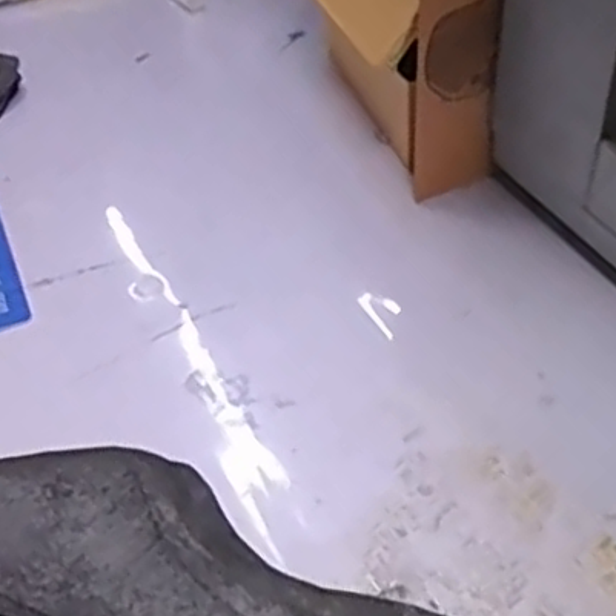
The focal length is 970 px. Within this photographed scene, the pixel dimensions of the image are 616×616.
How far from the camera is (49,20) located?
2.789 ft

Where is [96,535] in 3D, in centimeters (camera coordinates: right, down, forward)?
(-10.0, 10.7, 45.4)

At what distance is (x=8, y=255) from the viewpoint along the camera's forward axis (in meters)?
0.618

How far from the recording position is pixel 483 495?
0.486m

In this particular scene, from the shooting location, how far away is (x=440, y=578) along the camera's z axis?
453 millimetres

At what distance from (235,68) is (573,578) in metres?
0.495

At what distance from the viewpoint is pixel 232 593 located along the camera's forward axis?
0.433 meters

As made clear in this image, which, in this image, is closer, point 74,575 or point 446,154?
point 74,575

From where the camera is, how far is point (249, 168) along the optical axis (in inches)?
27.38

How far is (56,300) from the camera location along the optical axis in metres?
0.595

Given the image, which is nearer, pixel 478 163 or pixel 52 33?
pixel 478 163

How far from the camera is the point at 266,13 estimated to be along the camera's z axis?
83.7cm

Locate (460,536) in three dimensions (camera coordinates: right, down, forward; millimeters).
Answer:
(72, 109, 469)

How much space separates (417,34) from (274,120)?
0.177 m

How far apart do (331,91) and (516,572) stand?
417 millimetres

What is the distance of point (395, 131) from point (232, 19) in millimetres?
228

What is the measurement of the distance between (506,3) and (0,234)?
1.155 ft

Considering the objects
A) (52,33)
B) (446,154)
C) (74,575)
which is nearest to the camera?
(74,575)

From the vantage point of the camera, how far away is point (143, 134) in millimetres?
729

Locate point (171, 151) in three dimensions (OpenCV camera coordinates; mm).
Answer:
(-103, -118, 721)

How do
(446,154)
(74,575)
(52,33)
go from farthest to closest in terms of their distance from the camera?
1. (52,33)
2. (446,154)
3. (74,575)

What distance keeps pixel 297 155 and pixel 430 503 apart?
0.986ft
